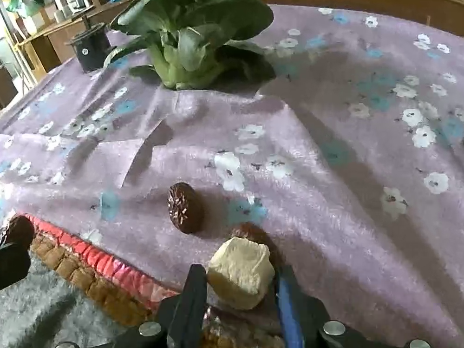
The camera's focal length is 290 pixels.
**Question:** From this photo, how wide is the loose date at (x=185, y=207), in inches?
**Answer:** 0.8

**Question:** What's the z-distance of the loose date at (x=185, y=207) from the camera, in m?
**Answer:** 0.153

